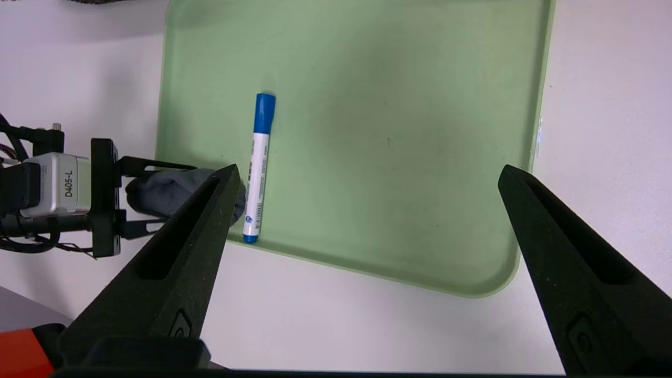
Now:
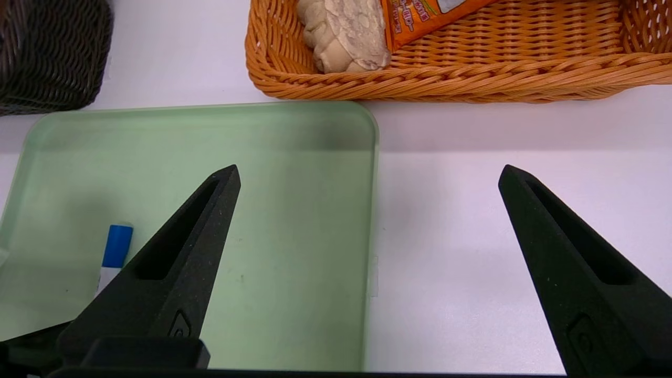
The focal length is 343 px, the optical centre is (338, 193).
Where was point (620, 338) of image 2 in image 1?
on the gripper
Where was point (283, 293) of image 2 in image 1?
[431, 155]
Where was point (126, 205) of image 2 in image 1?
[266, 76]
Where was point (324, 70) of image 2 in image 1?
out of view
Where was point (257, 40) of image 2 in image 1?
out of view
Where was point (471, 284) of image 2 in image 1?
[657, 145]
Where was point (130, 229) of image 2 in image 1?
[273, 97]
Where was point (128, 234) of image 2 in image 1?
[272, 103]
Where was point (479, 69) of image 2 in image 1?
out of view
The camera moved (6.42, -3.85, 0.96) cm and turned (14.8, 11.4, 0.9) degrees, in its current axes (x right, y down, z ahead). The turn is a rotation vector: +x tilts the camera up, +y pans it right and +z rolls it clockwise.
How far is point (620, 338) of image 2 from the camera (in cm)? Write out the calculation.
Match in image 1: it moves with the camera, so can't triangulate
Depth by eye ~ 6.8 cm
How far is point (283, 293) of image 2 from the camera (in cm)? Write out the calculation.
Match in image 1: (431, 155)
Lens distortion: small
With the camera's turn undone = (431, 155) rotated by (-14.8, -11.4, -0.9) degrees = (361, 243)
Shift in x = 361 - 283 = 78 px
Pixels from centre = 361 - 338 = 23 px
Depth = (focal length * move right - pixels from centre * move ahead) / shift = (343 * 6.42 - 23 * 0.96) / 78 = (2202.06 - 22.08) / 78 = 2179.98 / 78 = 27.9 cm
